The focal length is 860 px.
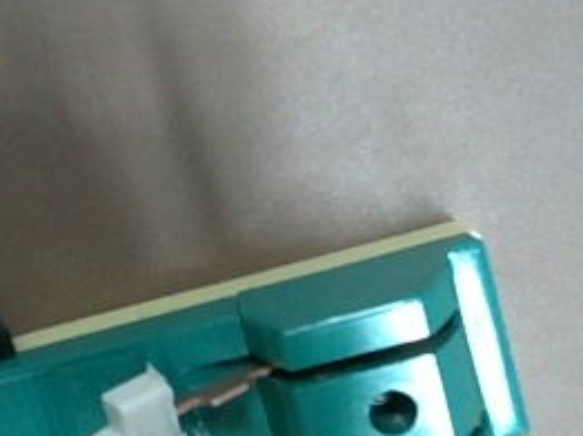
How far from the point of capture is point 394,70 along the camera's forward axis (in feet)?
0.669

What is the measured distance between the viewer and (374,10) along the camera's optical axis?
20.2cm

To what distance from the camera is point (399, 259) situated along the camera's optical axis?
0.609 ft

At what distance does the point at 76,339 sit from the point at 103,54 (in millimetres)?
66

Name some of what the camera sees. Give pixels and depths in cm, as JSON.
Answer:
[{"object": "switch", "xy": [348, 399], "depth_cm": 16.3}]

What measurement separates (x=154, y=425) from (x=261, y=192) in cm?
7.0

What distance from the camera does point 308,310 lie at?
170 millimetres

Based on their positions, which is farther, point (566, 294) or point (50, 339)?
point (566, 294)

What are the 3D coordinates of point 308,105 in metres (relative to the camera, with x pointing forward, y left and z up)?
(0.203, -0.003, 0.026)

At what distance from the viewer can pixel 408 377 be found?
0.163 meters

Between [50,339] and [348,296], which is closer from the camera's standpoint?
[348,296]

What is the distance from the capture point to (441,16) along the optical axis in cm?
20.4

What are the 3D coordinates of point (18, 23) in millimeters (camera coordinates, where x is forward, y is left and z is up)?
(194, 64, 46)

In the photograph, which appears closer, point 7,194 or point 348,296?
point 348,296

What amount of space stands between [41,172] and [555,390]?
5.20 inches

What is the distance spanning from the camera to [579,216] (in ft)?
0.697

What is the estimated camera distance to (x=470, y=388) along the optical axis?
0.174 metres
